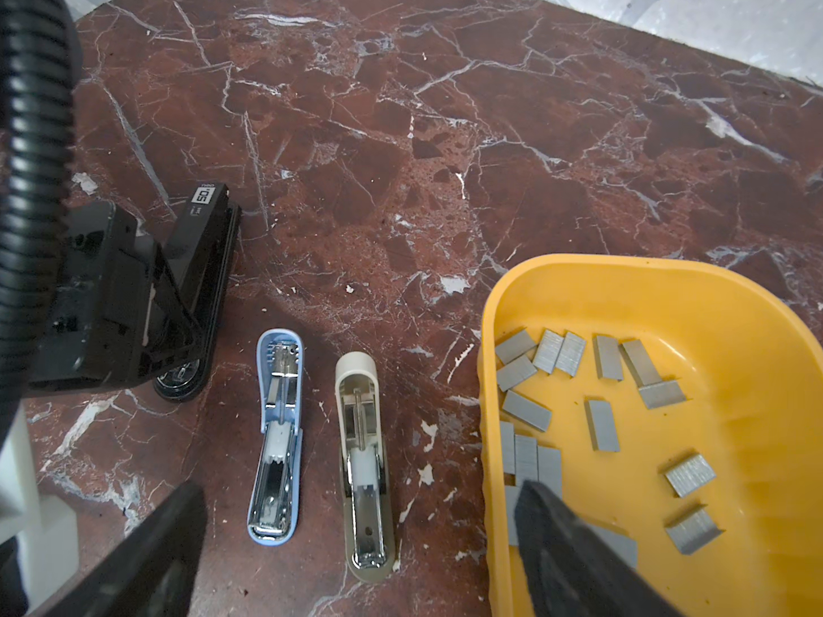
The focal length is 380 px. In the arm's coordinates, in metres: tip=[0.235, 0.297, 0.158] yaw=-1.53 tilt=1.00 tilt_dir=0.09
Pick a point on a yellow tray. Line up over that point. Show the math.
Yellow tray: at (704, 309)
Spot straight below the gripper: (370, 509)
Offset right in the image: about 0.198 m
Offset up in the image: about 0.094 m
Image right, in the arm's axes = (cos(yaw), sin(yaw)) = (cos(-1.53), sin(-1.53)) = (0.041, -0.999)
Image up, in the arm's axes = (-sin(yaw), cos(yaw)) = (0.999, 0.041)
Move = offset right * image right + offset up * image up = 0.198 * (0.041, -0.999) + 0.094 * (0.999, 0.041) = (0.102, -0.194) m
Goal = tip + move = (0.235, 0.297) + (0.102, -0.194) = (0.337, 0.103) m
Distance to move = sqrt(0.102^2 + (-0.194)^2) = 0.219 m
Already lined up (within 0.02 m)? 0.219 >= 0.02, so no
